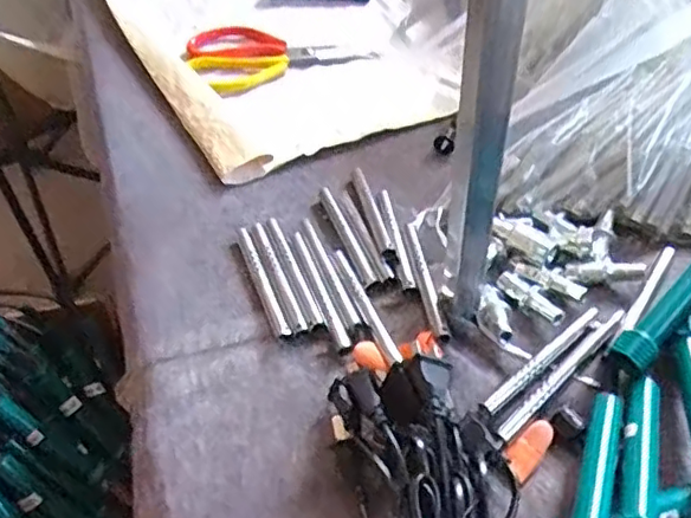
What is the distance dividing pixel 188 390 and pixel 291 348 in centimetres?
7.2

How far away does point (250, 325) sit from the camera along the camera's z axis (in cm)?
46.0

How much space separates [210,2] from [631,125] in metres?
0.490

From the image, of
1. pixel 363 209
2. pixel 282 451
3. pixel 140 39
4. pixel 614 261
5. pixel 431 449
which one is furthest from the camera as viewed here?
pixel 140 39

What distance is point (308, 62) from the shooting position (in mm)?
666

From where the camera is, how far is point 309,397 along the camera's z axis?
16.82 inches

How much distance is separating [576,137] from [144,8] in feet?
1.606

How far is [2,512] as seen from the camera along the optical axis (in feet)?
1.792

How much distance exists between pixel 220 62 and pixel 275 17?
0.124 m

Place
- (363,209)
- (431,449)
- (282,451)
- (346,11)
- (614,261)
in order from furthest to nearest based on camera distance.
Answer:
(346,11)
(363,209)
(614,261)
(282,451)
(431,449)

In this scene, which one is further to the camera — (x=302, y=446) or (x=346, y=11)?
(x=346, y=11)

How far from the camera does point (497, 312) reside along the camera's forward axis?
0.438 metres

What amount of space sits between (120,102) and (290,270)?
0.355m

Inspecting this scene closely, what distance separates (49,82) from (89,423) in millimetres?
593

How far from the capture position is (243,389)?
42.9 cm

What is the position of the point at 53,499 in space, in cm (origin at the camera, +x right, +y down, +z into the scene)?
(-24.4, 20.1, 56.2)

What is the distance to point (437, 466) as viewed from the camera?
1.167ft

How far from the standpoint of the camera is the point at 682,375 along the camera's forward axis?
414mm

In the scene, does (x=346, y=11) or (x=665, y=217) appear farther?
(x=346, y=11)

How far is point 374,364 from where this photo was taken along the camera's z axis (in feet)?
1.426

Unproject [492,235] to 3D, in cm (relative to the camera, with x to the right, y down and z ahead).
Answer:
(10.6, -1.7, 48.5)

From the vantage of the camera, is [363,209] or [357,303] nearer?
[357,303]

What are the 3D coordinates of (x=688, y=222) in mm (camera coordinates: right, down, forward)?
(246, -26, 484)
